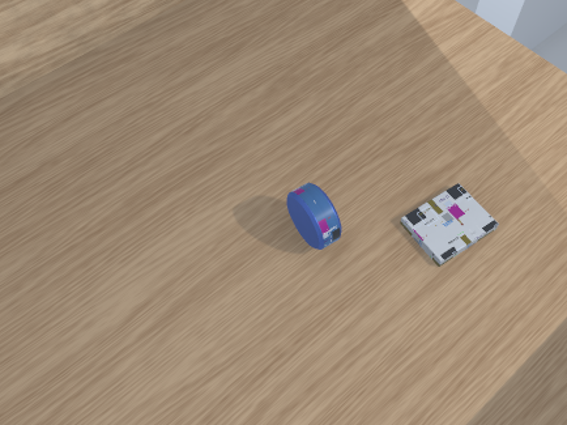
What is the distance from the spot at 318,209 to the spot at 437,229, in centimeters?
17.6
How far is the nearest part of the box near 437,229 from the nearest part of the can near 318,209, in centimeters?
9.5
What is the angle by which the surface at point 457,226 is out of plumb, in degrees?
90
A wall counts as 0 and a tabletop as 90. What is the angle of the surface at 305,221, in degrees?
1
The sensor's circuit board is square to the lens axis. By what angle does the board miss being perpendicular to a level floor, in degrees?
57
